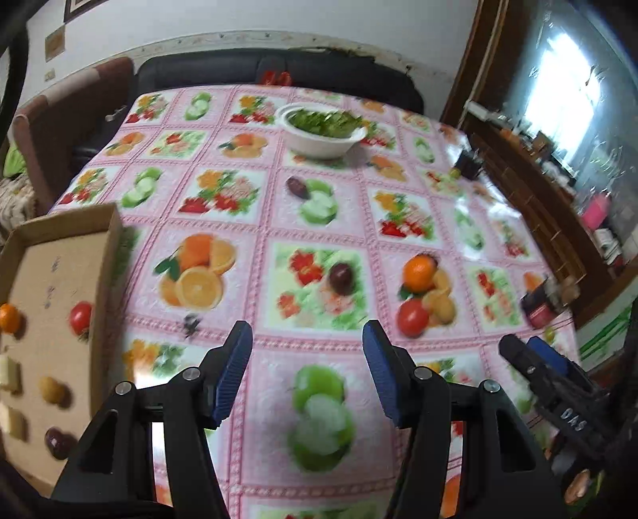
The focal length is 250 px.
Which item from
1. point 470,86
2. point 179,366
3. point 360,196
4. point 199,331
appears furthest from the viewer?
point 470,86

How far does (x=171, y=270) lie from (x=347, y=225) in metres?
0.201

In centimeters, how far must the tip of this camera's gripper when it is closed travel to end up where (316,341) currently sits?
7.4

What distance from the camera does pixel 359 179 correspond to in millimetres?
349

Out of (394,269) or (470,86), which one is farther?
(470,86)

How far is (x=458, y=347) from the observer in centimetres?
20.8

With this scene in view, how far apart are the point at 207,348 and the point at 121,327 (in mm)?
86

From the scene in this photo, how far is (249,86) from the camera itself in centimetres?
42.7

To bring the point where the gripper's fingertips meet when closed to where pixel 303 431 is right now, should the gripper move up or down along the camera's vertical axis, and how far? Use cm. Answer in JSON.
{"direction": "down", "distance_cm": 8.9}

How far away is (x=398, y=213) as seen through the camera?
31.9cm

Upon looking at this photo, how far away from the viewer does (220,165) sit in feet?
1.055

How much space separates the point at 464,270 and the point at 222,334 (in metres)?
0.294

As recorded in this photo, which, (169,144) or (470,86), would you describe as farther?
(470,86)

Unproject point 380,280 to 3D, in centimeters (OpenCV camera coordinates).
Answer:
(7.6, 1.8, 24.7)

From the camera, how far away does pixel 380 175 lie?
371 millimetres

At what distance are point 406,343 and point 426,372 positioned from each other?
14.6 centimetres

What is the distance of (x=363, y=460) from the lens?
13.7 cm

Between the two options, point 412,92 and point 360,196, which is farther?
point 412,92

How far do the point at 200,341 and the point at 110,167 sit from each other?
1.132 ft

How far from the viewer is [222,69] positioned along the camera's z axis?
101.4 centimetres

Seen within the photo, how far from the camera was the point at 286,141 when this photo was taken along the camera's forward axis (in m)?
0.367

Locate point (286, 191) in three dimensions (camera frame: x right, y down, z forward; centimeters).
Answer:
(-2.6, -9.1, 30.7)

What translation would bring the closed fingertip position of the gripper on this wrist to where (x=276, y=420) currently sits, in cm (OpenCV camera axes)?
(-2.2, 8.0, 2.1)

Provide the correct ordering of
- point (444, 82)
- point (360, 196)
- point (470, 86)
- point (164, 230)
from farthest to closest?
point (444, 82)
point (470, 86)
point (360, 196)
point (164, 230)

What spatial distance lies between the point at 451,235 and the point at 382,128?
0.297 meters

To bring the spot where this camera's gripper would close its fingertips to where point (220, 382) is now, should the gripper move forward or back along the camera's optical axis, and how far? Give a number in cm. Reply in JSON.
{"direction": "back", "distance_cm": 5.9}

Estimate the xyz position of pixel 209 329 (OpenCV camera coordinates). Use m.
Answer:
(-0.080, 0.055, 0.187)
